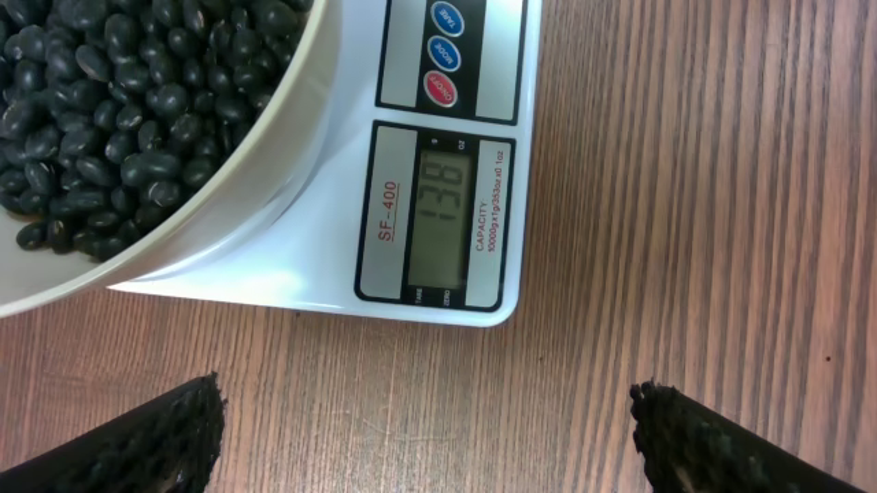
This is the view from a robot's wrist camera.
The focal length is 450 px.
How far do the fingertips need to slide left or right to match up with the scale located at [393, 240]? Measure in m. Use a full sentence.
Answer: With respect to the gripper tips, the lateral displacement of the scale is 0.017 metres to the left.
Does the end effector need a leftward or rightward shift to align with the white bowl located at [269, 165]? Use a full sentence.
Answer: Relative to the end effector, the white bowl falls on the left.
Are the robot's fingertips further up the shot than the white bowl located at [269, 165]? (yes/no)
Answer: No.
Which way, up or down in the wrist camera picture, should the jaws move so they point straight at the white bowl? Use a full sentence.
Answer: To line up on the white bowl, the camera view shows the gripper should go up.
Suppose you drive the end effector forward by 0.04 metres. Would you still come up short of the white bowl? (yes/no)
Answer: No.
